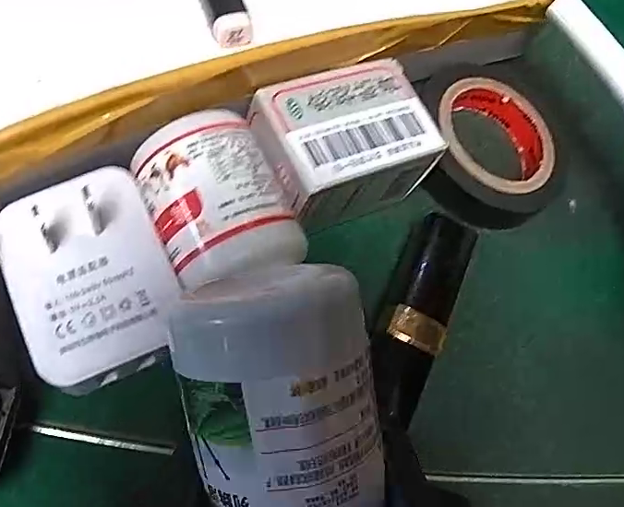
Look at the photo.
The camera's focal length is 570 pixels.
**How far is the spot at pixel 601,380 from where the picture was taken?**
Around 184 millimeters.

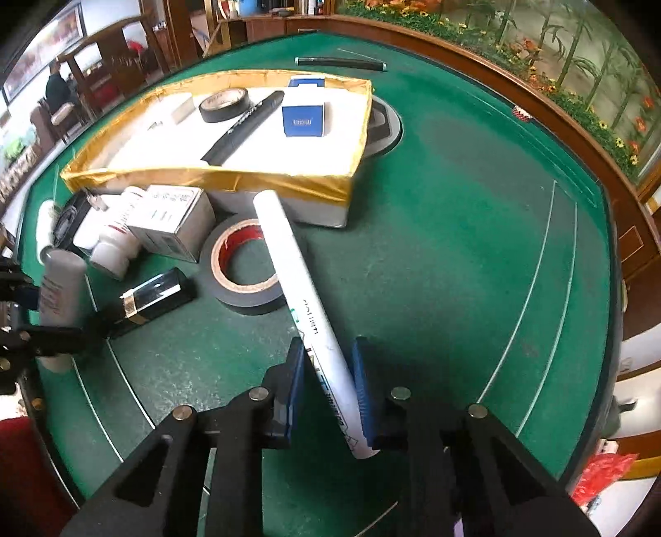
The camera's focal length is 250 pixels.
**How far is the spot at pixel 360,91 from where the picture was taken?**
Around 208 millimeters.

